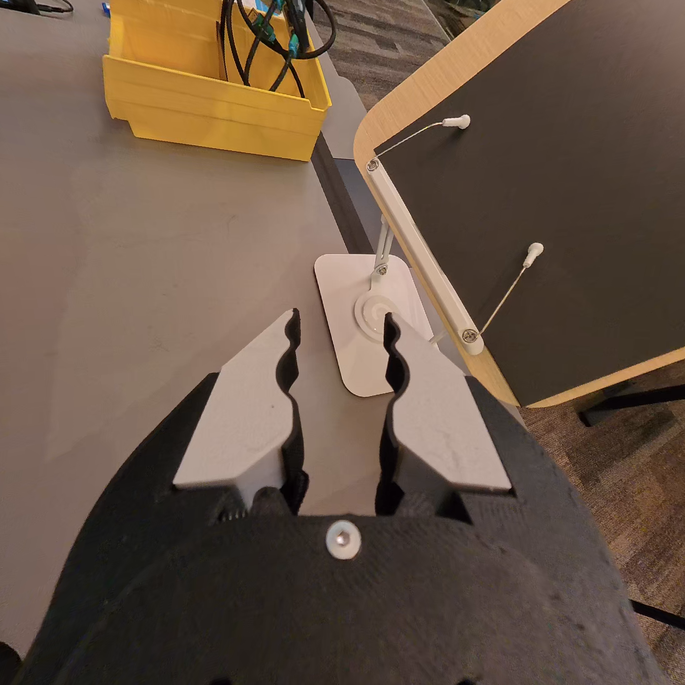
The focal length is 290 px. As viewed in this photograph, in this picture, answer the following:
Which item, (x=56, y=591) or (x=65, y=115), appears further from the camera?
(x=65, y=115)

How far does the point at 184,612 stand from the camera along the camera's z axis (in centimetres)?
4.1

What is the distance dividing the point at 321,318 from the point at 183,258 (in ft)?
0.639

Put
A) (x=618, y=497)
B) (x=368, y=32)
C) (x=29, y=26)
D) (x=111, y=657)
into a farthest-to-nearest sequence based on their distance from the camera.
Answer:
(x=368, y=32) → (x=618, y=497) → (x=29, y=26) → (x=111, y=657)

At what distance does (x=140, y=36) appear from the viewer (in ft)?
1.496

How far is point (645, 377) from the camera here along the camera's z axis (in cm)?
175.6

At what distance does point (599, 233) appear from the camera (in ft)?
0.730

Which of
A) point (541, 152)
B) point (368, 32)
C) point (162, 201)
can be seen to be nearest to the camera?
point (541, 152)

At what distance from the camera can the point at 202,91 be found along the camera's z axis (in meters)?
0.380

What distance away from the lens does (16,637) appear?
0.216 metres

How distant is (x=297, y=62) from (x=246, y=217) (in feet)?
1.110

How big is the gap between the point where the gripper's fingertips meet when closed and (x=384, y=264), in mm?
311

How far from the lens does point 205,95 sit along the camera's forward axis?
1.263 feet

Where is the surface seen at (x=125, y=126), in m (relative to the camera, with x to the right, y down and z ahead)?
(-0.321, -0.318, 0.424)

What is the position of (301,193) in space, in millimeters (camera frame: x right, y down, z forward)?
(-70, -253, 486)

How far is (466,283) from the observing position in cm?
25.6

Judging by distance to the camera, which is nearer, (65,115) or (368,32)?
(65,115)

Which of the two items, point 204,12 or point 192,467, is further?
point 204,12

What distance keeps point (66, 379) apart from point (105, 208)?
0.225 metres

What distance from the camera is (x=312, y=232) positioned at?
0.460 m

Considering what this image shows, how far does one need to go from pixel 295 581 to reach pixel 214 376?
6.3cm

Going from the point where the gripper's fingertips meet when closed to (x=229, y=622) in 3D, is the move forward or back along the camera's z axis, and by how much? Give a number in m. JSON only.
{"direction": "back", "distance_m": 0.112}

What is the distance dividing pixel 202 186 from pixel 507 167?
402mm

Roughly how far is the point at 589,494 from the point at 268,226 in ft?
5.672

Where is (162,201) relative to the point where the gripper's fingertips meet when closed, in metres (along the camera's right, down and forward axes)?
(-0.249, -0.180, 0.244)

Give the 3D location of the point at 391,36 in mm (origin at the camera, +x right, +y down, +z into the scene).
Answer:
(422, -2612, 2454)

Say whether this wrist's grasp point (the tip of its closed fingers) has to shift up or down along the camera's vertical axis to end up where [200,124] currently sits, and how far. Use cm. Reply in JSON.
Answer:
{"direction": "up", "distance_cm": 30.3}
